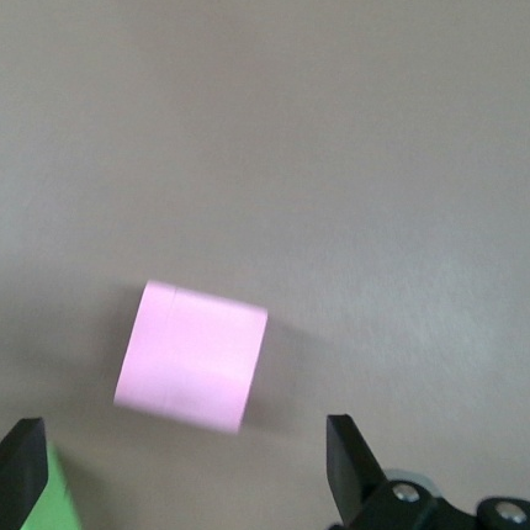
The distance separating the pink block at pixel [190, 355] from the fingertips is 7 centimetres.
